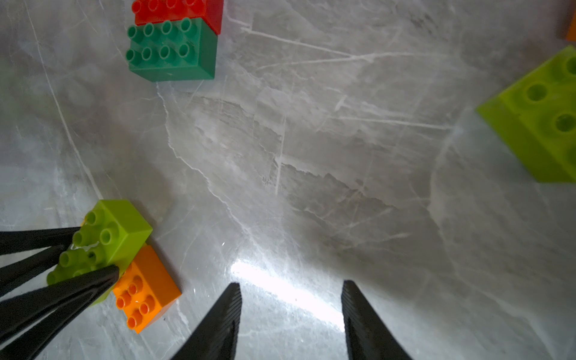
Query: How would you describe where the dark green brick seen at (171, 49) is, relative to the fingers, on all three gripper axes? Report lengths in millimetres. A rough figure will do.
Result: left: 83 mm, then up: 100 mm, then forward: 103 mm
